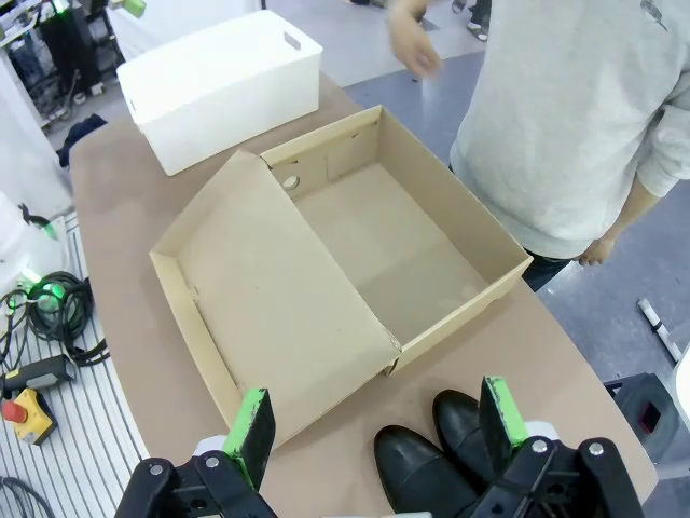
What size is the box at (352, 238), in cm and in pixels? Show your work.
Physical span ≈ 42.8 cm
Edge pixels: (188, 343), (452, 175)
Apparent span = sqrt((452 - 188)^2 + (343 - 175)^2) = 313 px
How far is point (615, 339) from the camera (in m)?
1.418
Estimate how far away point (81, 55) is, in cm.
204.7
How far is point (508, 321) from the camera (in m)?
0.535
